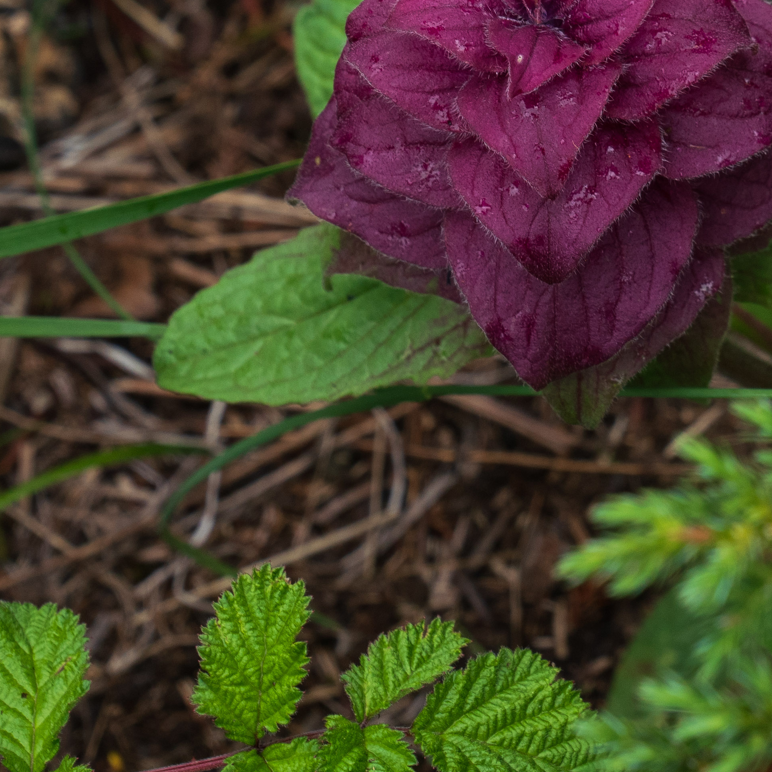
- Please tell me the depth of the plant rosette as seen from the camera. Measure in millimeters.
- 183 millimeters
- Q: distance between point x=595, y=45 and the bright green leaf at x=311, y=332? Measure in millimeters.
- 55 millimeters
- Tell me the distance from the viewpoint to the bright green leaf at x=311, y=332. Measure in millimeters.
- 217 millimeters
- Estimate how far from the lens point x=419, y=25 is. Measure in millimeters.
- 187 millimeters
- Give me the depth of point x=595, y=45. Measure in millimeters.
- 189 millimeters
